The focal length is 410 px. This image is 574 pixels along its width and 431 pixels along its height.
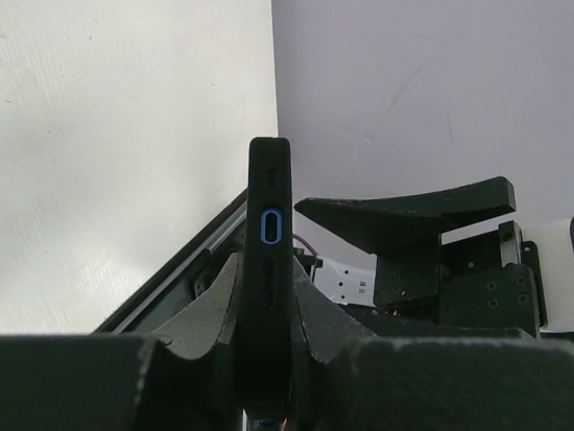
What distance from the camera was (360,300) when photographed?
22.08 inches

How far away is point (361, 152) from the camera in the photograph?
0.802 meters

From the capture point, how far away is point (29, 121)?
0.300 metres

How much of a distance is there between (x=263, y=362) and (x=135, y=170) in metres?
0.376

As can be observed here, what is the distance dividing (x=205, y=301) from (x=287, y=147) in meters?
0.049

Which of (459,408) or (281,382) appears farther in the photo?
(281,382)

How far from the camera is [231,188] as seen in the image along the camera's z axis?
63.9 cm

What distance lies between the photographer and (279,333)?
0.089 metres

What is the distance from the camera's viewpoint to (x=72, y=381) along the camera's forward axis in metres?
0.031

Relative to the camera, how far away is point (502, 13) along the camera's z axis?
2.016 feet

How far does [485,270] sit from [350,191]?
0.624 metres

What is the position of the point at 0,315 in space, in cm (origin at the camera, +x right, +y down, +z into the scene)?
(-21.6, 7.6, 29.8)

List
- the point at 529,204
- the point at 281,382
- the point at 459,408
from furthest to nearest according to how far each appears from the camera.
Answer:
the point at 529,204
the point at 281,382
the point at 459,408

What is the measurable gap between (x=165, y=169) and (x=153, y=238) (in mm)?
81

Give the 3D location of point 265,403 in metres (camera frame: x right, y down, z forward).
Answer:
(-0.005, 0.043, 0.093)

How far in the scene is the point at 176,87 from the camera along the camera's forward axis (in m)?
0.470

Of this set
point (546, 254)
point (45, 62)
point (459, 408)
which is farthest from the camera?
point (45, 62)

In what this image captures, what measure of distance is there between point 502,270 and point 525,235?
0.032m

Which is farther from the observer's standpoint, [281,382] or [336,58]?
[336,58]

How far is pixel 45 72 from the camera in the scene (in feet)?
1.005

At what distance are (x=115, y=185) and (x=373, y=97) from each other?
507mm

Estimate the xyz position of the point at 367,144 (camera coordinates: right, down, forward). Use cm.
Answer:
(15.4, -13.5, 78.9)

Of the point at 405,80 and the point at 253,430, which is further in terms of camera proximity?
the point at 405,80
